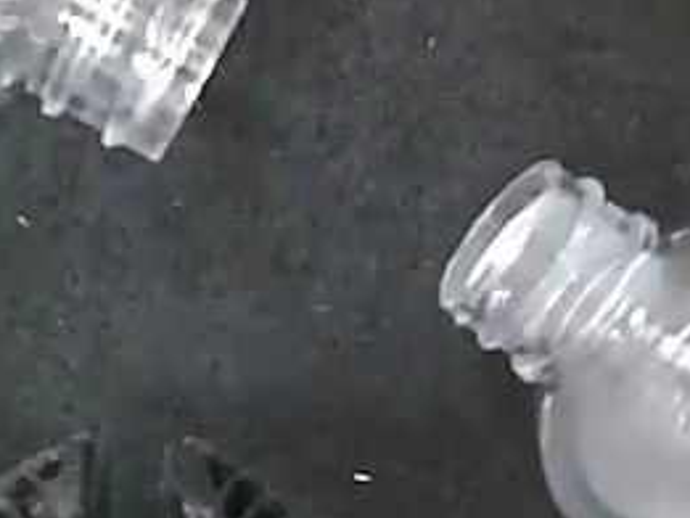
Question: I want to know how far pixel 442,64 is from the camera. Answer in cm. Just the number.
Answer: 14.0

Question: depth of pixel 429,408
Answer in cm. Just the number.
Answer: 13.8

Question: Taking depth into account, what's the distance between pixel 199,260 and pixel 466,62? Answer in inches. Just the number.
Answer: 1.5

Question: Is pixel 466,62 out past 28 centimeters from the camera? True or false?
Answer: False.

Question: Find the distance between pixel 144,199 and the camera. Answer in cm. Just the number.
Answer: 13.1

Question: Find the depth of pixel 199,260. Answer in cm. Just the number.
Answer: 13.2

